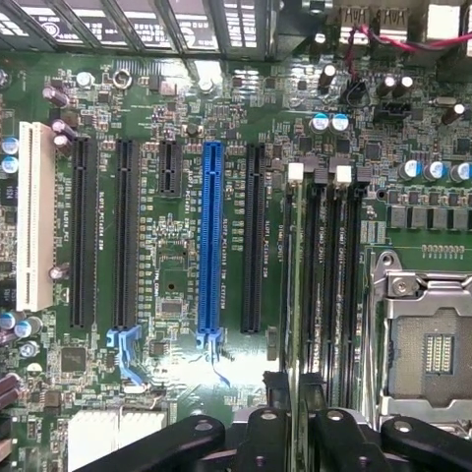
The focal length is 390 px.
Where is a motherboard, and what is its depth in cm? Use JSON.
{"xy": [173, 295], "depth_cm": 19.5}
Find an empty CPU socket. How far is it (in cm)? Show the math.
Pixel: (441, 343)
Endpoints: (440, 270), (448, 422)
Apparent span = √((448 − 440)² + (422 − 270)²) = 152 px
Real span ≈ 7.8 cm
Distance = focal length × real span / apparent span = 390 × 7.8 / 152 = 20.0 cm
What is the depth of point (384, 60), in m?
0.195
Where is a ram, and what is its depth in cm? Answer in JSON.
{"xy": [297, 285], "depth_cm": 19.5}
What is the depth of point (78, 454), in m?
0.185
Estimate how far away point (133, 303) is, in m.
0.192
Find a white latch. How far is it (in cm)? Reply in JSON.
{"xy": [294, 172], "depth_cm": 17.6}
